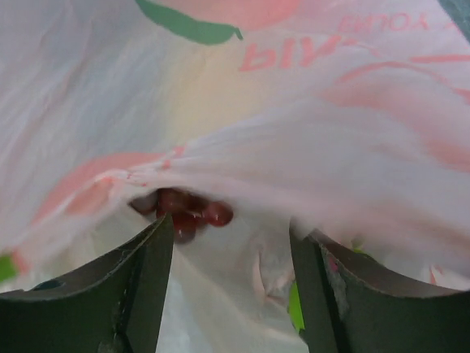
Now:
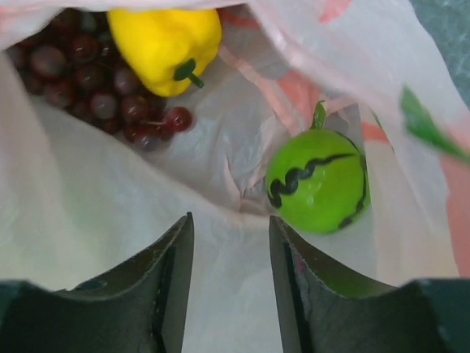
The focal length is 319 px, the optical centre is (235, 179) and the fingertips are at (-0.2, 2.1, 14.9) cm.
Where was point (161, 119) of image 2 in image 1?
[201, 211]
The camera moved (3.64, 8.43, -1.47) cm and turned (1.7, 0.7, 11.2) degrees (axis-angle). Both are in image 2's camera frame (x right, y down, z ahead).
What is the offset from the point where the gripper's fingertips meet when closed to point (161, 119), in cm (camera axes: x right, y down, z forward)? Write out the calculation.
Same point in image 1: (201, 211)
Lens distortion: small
Without the rotation = (201, 211) rotated by (-1.7, -0.7, -11.2) degrees = (205, 227)
Disparity in y = 227 - 119 = 108 px
Pixels from centre = 227 - 179 = 48 px
Depth = (focal length · move down - pixels from centre · move ahead) / disparity = (319 · 8.43 - 48 · (-1.47)) / 108 = (2689.17 - (-70.56)) / 108 = 2759.73 / 108 = 25.6 cm
Right of the camera = (x - centre x) · depth / focal length = (161 - 235) · 25.6 / 319 = -5.9 cm
Down from the camera = (y - centre y) · depth / focal length = (119 - 179) · 25.6 / 319 = -4.8 cm
From the fingertips = (right, down, depth) - fingertips = (-5.9, -4.8, 25.6) - (-0.2, 2.1, 14.9) = (-5.7, -6.9, 10.7) cm
Between the fingers? no
